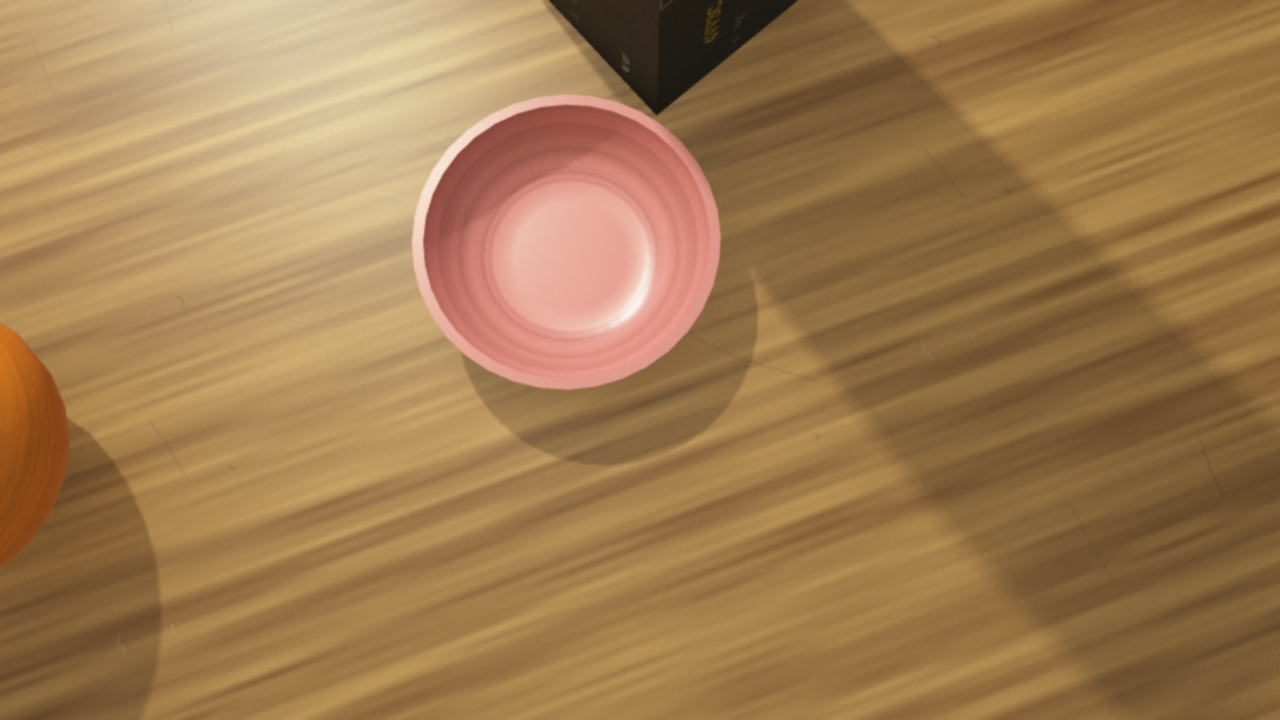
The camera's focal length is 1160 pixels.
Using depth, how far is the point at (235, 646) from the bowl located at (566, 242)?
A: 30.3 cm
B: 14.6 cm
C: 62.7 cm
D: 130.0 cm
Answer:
B: 14.6 cm
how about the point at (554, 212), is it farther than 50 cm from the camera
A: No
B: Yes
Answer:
A: No
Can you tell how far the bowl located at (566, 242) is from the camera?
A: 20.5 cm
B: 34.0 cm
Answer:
B: 34.0 cm
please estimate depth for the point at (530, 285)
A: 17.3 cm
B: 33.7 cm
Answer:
B: 33.7 cm
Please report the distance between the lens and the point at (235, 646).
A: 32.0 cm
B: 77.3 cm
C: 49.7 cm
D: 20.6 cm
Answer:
A: 32.0 cm
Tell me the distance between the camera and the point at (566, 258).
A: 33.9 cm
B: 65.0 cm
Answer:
A: 33.9 cm
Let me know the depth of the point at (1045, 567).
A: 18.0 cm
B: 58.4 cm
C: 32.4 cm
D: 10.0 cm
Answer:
C: 32.4 cm
